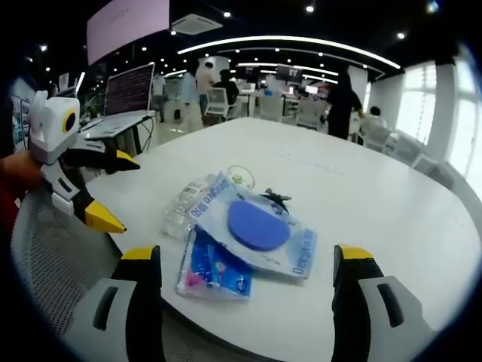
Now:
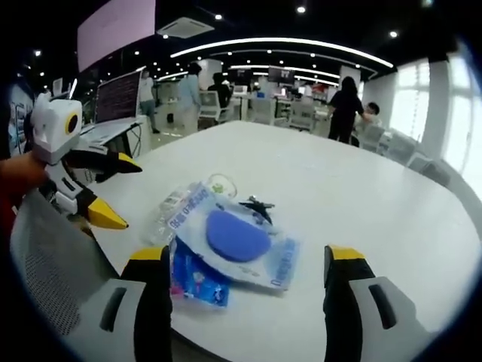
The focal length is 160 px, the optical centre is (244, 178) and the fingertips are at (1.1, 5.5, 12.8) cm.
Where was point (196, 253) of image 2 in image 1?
[219, 241]
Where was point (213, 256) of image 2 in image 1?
[236, 244]
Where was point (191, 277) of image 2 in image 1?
[214, 267]
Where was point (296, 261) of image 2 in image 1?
[314, 251]
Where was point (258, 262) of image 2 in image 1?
[279, 251]
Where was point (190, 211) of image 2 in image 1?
[212, 200]
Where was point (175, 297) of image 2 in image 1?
[195, 288]
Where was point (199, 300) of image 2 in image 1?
[224, 289]
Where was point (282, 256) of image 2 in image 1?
[302, 245]
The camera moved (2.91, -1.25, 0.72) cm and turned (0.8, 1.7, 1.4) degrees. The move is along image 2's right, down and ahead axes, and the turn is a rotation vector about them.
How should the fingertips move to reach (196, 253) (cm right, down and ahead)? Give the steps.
In image 1: (219, 241)
Lens distortion: too large to triangulate
Depth by eye ≈ 20.6 cm
Right of the camera ≈ -6.9 cm
Down from the camera ≈ 10.8 cm
From the fingertips = (right, down, depth) - fingertips = (-6.9, 10.8, 20.6) - (1.1, 5.5, 12.8) = (-8.0, 5.3, 7.8) cm
Is that point where the fingertips would close? no
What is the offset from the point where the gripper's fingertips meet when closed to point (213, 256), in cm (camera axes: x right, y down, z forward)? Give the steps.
In image 1: (236, 244)
Lens distortion: too large to triangulate
Depth by eye ≈ 21.2 cm
Right of the camera ≈ -4.5 cm
Down from the camera ≈ 11.4 cm
From the fingertips = (right, down, depth) - fingertips = (-4.5, 11.4, 21.2) - (1.1, 5.5, 12.8) = (-5.6, 5.9, 8.4) cm
Is that point where the fingertips would close? no
